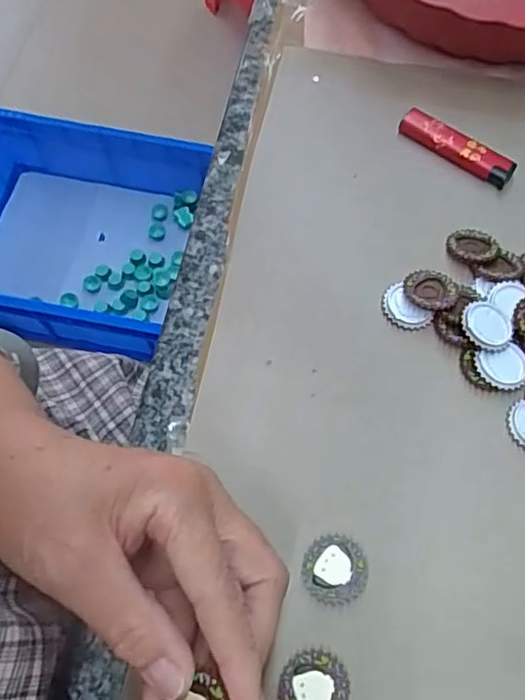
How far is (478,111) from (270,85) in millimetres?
139

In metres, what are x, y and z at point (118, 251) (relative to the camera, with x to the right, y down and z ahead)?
(-0.291, -0.200, 1.262)

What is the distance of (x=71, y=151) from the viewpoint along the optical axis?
50.96 inches

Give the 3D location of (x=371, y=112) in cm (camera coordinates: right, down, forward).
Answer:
(7.3, -15.7, 39.9)

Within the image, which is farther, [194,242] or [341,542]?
[194,242]

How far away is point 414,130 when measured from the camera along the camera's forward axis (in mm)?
377

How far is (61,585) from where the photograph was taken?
7.99 inches

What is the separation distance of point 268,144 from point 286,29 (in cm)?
10.4

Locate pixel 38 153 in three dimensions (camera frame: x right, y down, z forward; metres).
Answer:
(-0.467, -0.411, 1.314)

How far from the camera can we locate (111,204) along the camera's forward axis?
1.322m

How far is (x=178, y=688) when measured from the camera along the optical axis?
201 millimetres

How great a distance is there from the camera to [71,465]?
220 mm

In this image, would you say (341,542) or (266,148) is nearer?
(341,542)

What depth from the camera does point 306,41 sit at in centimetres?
42.9

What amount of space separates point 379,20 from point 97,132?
0.936m

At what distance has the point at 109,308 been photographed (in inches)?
46.78

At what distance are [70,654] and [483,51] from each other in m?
0.424

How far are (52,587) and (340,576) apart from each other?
0.401 ft

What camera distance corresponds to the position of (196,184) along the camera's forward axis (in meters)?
1.271

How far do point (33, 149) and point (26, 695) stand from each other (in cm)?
128.4

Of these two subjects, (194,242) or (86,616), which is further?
(194,242)

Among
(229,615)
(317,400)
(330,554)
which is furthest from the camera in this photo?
(317,400)

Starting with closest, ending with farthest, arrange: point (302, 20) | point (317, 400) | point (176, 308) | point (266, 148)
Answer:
point (317, 400), point (176, 308), point (266, 148), point (302, 20)
